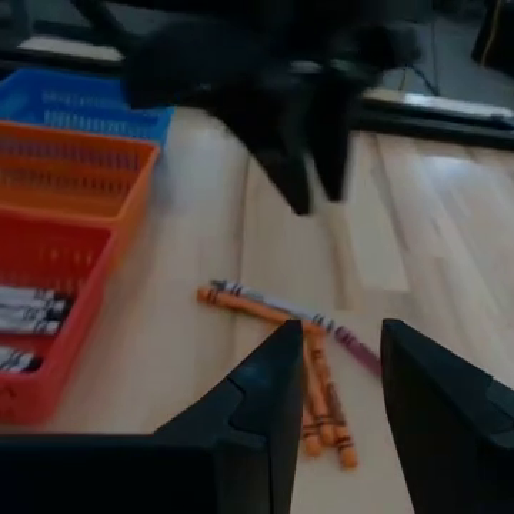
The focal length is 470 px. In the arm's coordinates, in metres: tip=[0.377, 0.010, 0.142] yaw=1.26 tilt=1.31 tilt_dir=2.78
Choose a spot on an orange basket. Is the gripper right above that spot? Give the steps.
Orange basket: at (57, 173)
Spot straight below the gripper: below the picture
Offset right in the picture ≈ -0.186 m
Offset up in the picture ≈ 0.270 m
Picture right, in the arm's axes = (cos(yaw), sin(yaw)) = (cos(1.26), sin(1.26)) = (0.306, 0.952)
Picture up, in the arm's axes = (-sin(yaw), cos(yaw)) = (-0.952, 0.306)
Move = offset right × picture right + offset up × picture up = -0.186 × (0.306, 0.952) + 0.270 × (-0.952, 0.306) = (-0.314, -0.094) m
Goal = tip + move = (0.377, 0.010) + (-0.314, -0.094) = (0.063, -0.084) m
Distance to move = √((-0.314)² + (-0.094)²) = 0.328 m
Lined up (within 0.02 m)? 0.328 ≥ 0.02, so no
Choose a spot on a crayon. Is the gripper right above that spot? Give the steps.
Crayon: at (226, 286)
Spot straight below the gripper: below the picture
Offset right in the picture ≈ -0.035 m
Offset up in the picture ≈ 0.178 m
Picture right, in the arm's axes = (cos(yaw), sin(yaw)) = (cos(1.26), sin(1.26)) = (0.306, 0.952)
Picture up, in the arm's axes = (-sin(yaw), cos(yaw)) = (-0.952, 0.306)
Move = offset right × picture right + offset up × picture up = -0.035 × (0.306, 0.952) + 0.178 × (-0.952, 0.306) = (-0.180, 0.021) m
Goal = tip + move = (0.377, 0.010) + (-0.180, 0.021) = (0.197, 0.031) m
Distance to move = √((-0.180)² + 0.021²) = 0.181 m
Lined up (within 0.02 m)? 0.181 ≥ 0.02, so no
